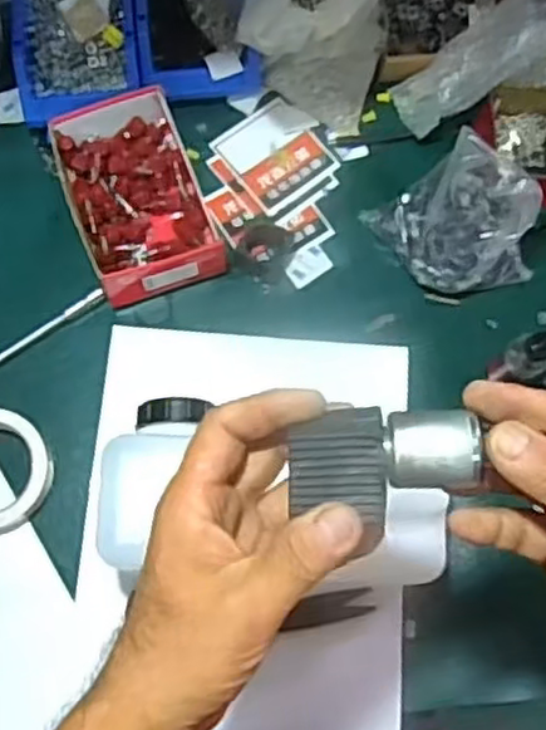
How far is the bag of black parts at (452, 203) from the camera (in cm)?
75.8
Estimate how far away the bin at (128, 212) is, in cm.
78.7
